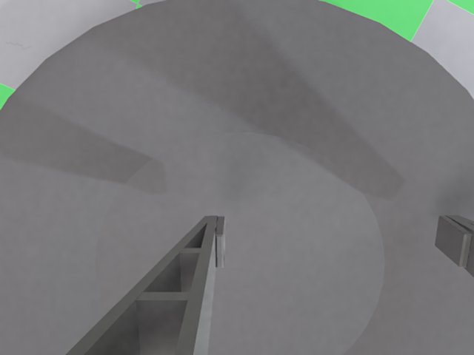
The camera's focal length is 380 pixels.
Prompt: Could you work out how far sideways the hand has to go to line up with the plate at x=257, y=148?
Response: The side-to-side move that centers the gripper on the plate is 0.022 metres to the left.

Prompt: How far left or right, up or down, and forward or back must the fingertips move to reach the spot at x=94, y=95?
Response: To touch the spot at x=94, y=95, the robot must shift its gripper 0.071 metres to the left, 0.040 metres up and 0.007 metres forward.

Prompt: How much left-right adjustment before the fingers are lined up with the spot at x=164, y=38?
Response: Compared with the fingertips, the spot at x=164, y=38 sits off to the side by 0.049 metres to the left.

